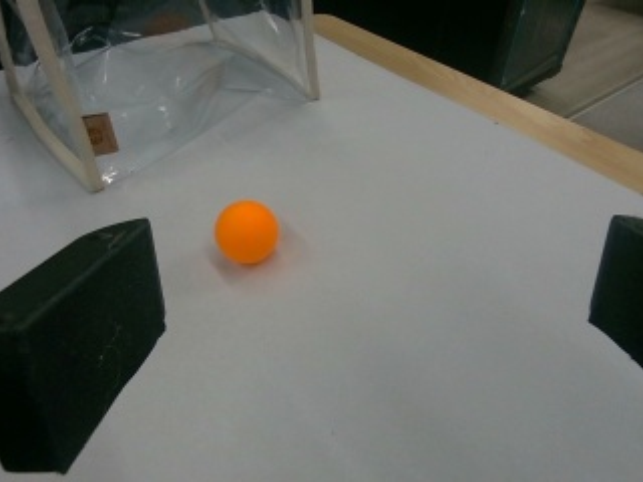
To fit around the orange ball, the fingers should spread 3.8 centimeters.
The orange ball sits 26.6 centimeters from the camera.
